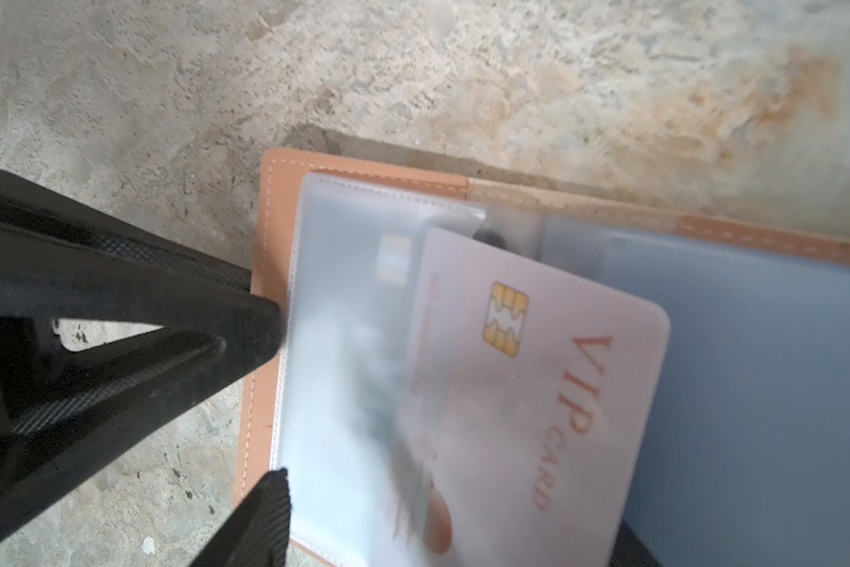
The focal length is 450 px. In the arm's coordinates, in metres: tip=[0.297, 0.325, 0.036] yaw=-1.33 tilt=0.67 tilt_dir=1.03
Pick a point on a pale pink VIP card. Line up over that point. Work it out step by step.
Pale pink VIP card: at (511, 530)
Where the gripper would land: (455, 455)
Gap right in the picture: about 0.024 m
Gap up in the picture: about 0.003 m
Picture right, in the arm's axes = (cos(yaw), sin(yaw)) = (cos(-1.33), sin(-1.33)) = (0.238, -0.971)
Picture up, in the arm's axes = (-sin(yaw), cos(yaw)) = (0.971, 0.238)
Move = gap right * picture right + gap up * picture up = 0.024 * (0.238, -0.971) + 0.003 * (0.971, 0.238) = (0.009, -0.023) m
Target = tip + move = (0.297, 0.325) + (0.009, -0.023) = (0.306, 0.302) m
Length of the move = sqrt(0.009^2 + (-0.023)^2) = 0.025 m
Lined up before moving (within 0.02 m)? 0.025 >= 0.02, so no
